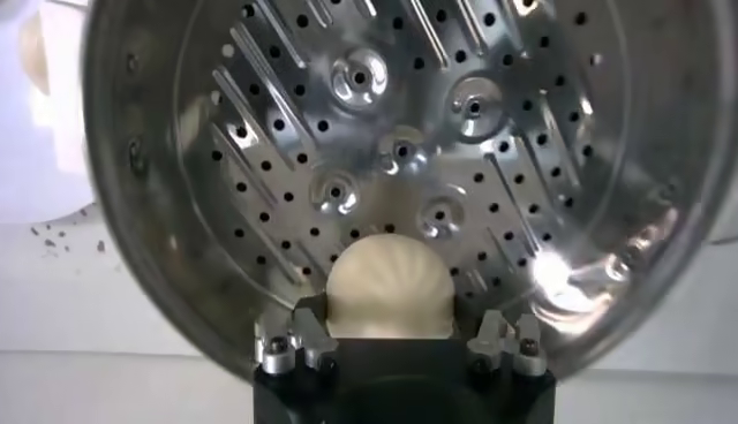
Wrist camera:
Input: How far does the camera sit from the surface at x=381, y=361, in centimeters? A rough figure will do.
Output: 15 centimeters
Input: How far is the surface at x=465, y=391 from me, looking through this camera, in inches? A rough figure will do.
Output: 5 inches
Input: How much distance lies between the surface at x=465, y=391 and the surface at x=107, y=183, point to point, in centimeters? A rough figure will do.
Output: 18 centimeters
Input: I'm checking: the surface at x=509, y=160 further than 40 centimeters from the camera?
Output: no
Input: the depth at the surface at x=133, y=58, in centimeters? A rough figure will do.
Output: 17 centimeters
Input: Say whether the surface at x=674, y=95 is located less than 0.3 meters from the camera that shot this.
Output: yes
